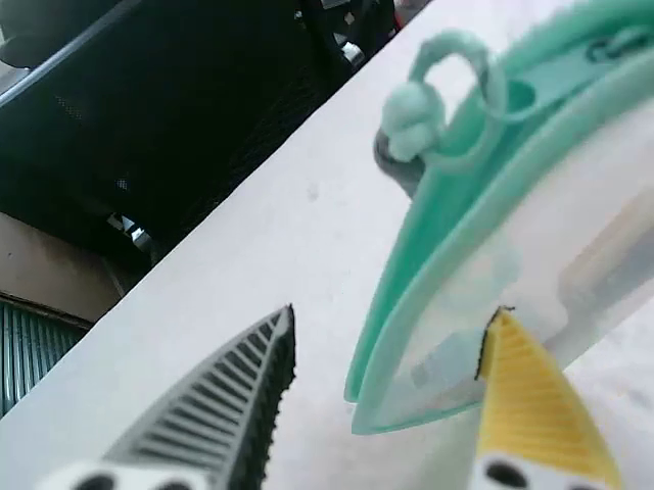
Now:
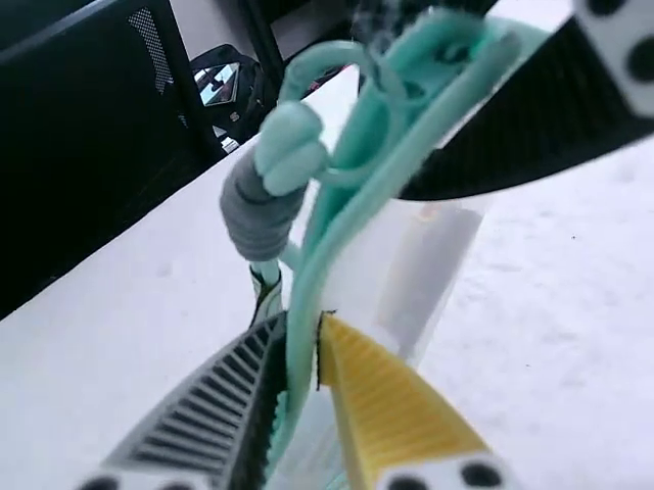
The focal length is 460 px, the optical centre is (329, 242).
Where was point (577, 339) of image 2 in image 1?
out of view
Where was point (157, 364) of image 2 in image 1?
[317, 281]
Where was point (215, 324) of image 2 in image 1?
[367, 246]
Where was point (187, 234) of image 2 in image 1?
[332, 156]
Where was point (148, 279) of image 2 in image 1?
[300, 201]
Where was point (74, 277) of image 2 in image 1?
[233, 197]
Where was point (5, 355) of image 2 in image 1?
[185, 266]
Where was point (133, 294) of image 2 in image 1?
[287, 215]
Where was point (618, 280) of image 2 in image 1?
out of view
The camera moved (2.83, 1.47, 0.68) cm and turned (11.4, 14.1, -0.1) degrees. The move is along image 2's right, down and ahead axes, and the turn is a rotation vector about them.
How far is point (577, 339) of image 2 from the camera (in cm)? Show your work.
In image 1: out of view, so can't triangulate
Estimated depth ≈ 25.5 cm
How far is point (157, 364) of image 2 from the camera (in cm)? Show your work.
In image 1: (317, 281)
Lens distortion: small
Without the rotation = (317, 281) rotated by (-11.4, -14.1, 0.1) degrees = (197, 380)
Shift in x = 197 − 157 = 40 px
Pixels from centre = 197 − 329 = -132 px
Depth = (focal length × move right − pixels from centre × move ahead) ÷ shift = (460 × 2.83 − (-132) × 0.68) ÷ 40 = (1301.8 − (-89.76)) ÷ 40 = 1391.56 ÷ 40 = 34.8 cm
